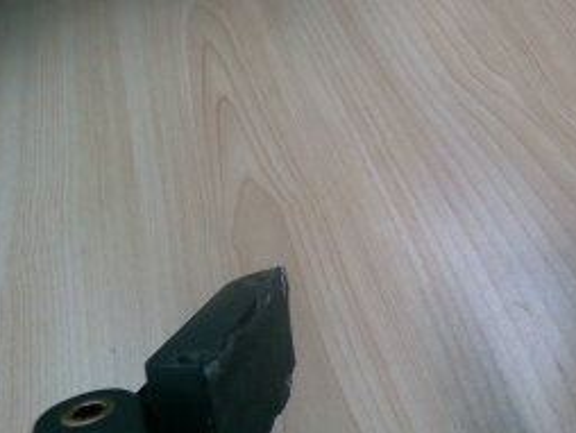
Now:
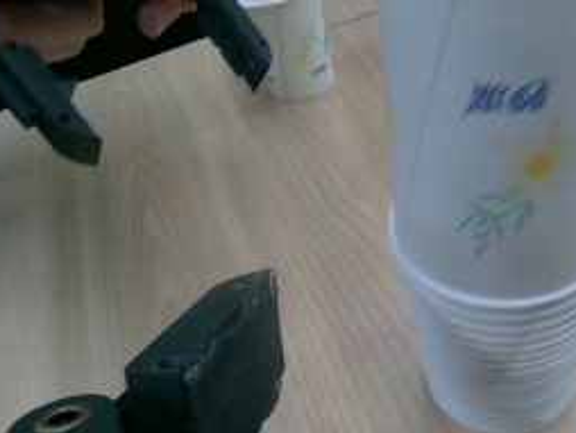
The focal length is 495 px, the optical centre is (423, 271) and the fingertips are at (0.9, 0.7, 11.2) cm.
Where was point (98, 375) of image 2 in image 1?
[155, 264]
